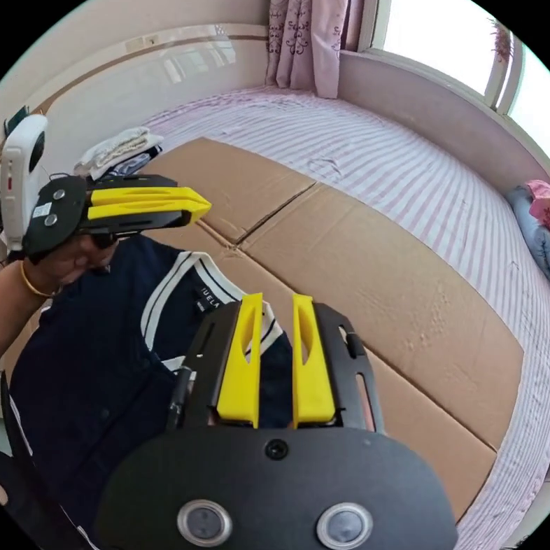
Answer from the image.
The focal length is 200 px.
Relative to the spot at pixel <120, 407>, the spot at pixel <221, 199> is further back by 23.7cm.
The range from the camera to the spot at pixel <420, 187> is 53.6cm.
The 3D distance between the spot at pixel <120, 407> and the spot at pixel <206, 173> comes to 56.1cm.
The actual distance between the spot at pixel <226, 292> and the spot at pixel <215, 266> is close to 5.2cm.
Relative to the spot at pixel <226, 292>, the spot at pixel <206, 173> is further back by 19.5cm.
